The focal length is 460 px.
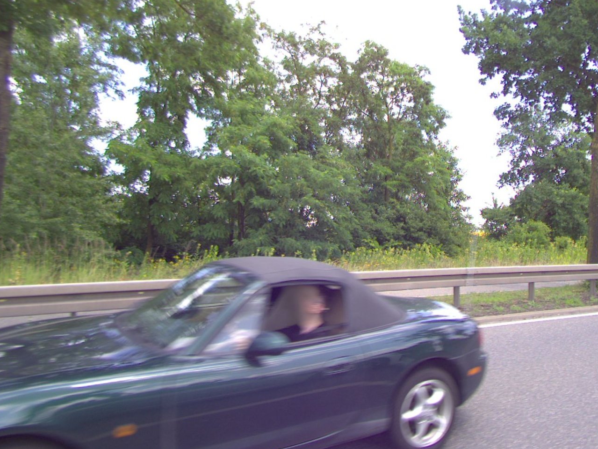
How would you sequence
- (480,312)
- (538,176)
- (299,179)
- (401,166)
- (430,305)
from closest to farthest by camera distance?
(480,312)
(430,305)
(299,179)
(401,166)
(538,176)

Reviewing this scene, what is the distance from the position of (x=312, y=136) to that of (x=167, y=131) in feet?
19.7

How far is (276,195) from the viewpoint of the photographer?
17200 millimetres

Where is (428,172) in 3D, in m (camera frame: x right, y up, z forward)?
(6.75, 2.60, 23.59)

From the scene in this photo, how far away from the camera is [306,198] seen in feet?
50.6

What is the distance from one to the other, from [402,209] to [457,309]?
19.9 metres

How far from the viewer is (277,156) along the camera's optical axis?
60.7 feet

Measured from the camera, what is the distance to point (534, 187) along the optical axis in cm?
2714

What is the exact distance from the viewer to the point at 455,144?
30.4 m

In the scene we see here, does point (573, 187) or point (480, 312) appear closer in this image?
point (480, 312)

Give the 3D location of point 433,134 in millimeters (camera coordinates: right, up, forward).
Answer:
(8401, 5392, 28141)

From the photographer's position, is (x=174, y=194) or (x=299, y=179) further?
(x=174, y=194)

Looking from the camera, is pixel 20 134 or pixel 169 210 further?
pixel 169 210

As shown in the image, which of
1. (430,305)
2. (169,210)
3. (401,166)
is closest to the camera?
(430,305)

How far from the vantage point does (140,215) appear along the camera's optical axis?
2100 cm

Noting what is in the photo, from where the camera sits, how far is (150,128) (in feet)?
60.9

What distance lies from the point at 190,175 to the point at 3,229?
6.93 m

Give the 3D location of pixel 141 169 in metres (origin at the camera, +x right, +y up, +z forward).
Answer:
(-5.70, 1.92, 17.28)

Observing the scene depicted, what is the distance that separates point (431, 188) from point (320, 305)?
2322 cm

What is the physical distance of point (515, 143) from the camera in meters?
30.8

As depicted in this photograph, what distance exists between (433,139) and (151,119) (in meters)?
15.0

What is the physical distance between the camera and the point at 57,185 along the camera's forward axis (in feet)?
44.6

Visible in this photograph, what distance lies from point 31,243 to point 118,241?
30.8 ft
